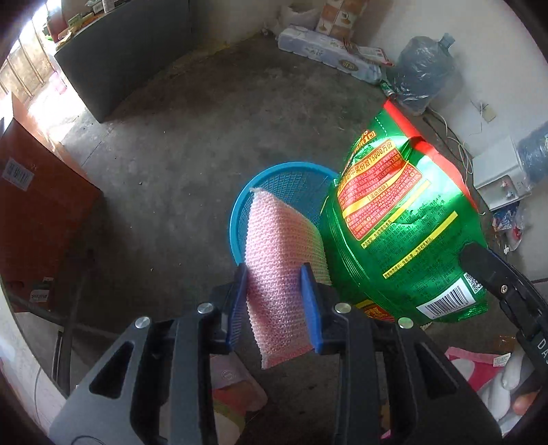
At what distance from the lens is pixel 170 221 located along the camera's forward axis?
0.53 m

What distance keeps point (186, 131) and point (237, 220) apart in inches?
17.19

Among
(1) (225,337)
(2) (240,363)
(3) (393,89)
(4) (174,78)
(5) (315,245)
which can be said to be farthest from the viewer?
(3) (393,89)

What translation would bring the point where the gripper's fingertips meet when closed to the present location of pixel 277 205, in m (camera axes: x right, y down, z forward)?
(0.001, -0.043, 0.010)

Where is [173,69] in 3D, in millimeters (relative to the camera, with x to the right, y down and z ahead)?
(-437, -639, 659)

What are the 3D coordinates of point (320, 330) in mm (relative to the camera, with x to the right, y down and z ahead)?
(17, 42, 70)

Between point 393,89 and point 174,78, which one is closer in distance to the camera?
point 174,78

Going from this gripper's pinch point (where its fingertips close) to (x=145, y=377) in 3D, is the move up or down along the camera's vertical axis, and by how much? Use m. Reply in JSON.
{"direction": "down", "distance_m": 0.017}

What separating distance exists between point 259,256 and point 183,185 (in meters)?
0.51

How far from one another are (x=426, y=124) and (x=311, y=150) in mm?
749

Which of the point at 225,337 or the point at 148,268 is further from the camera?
the point at 148,268

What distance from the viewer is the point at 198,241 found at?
20.73 inches

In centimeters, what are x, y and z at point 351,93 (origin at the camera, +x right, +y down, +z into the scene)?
(33.0, -53.8, 75.4)

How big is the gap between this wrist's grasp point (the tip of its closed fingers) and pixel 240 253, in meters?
0.22

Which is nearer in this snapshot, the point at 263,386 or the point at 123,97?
the point at 263,386

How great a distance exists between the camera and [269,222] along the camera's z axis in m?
0.13

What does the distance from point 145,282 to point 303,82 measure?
0.90 meters

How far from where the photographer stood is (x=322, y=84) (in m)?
0.74

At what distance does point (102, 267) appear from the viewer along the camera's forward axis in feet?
1.51

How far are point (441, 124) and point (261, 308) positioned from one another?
1371 mm

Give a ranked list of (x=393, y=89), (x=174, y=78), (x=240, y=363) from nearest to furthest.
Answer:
(x=240, y=363) → (x=174, y=78) → (x=393, y=89)

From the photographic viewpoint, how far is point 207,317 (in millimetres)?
75

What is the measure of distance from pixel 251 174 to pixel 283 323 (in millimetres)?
523

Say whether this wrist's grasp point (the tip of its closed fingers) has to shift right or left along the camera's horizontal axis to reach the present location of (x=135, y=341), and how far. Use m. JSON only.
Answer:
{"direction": "left", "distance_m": 0.052}

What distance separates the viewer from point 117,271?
1.539ft

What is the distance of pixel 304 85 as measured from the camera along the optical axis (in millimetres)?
721

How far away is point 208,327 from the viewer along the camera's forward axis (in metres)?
0.07
